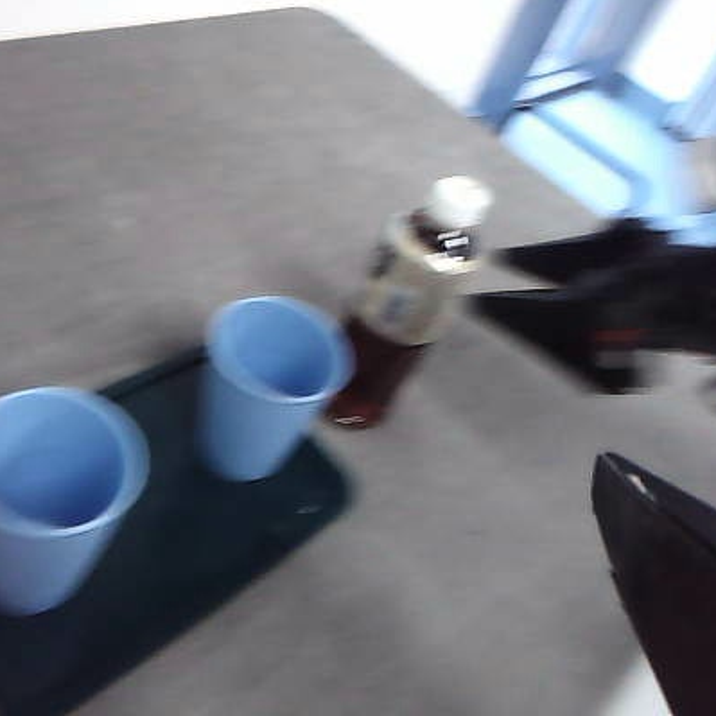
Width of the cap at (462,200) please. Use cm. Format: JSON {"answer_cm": 3.8}
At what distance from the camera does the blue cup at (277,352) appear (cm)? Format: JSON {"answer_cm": 55.4}
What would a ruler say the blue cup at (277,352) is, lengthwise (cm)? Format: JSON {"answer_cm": 12.6}
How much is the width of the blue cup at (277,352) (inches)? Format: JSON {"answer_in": 3.4}
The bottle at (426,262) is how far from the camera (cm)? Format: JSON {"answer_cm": 52.5}
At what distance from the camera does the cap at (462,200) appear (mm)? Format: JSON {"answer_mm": 515}
